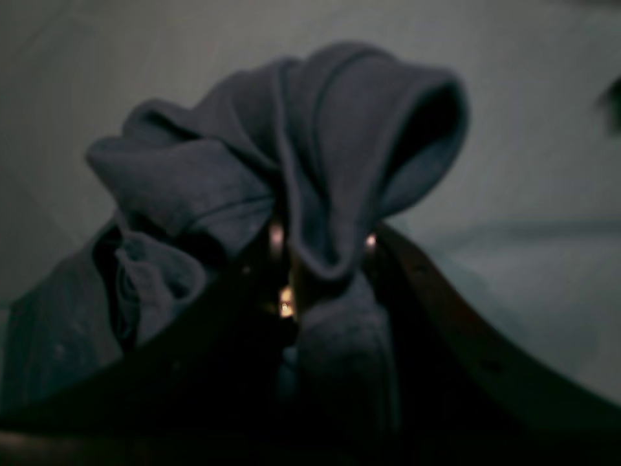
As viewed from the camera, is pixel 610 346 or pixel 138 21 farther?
pixel 138 21

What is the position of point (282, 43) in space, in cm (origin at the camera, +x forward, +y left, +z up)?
(19.2, 1.5, 10.3)

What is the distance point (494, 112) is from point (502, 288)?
2.70 inches

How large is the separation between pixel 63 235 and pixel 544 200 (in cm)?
35.2

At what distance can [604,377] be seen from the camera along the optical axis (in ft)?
0.364

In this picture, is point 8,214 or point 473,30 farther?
point 8,214

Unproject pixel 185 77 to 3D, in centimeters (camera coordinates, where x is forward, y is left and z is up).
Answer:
(23.3, 8.0, 10.0)

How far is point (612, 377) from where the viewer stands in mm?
110

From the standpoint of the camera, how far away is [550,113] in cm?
12.4

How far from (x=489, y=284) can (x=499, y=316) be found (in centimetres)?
1.2

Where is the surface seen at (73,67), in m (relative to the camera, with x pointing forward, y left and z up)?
(0.309, 0.199, 0.139)

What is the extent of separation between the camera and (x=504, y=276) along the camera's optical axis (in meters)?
0.129

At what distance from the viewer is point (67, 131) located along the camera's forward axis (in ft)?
1.023

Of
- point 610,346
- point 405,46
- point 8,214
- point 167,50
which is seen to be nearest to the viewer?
point 610,346

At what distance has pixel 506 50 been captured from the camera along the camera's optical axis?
13.3 cm

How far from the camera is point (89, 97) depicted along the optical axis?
0.964ft

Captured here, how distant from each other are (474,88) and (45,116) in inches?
14.34

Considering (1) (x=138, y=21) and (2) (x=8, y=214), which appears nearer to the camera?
(1) (x=138, y=21)

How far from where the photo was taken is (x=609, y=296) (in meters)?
0.112

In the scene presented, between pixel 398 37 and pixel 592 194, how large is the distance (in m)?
0.103

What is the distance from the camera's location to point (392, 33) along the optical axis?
15.9cm

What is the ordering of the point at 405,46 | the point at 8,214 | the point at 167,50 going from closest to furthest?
the point at 405,46 < the point at 167,50 < the point at 8,214
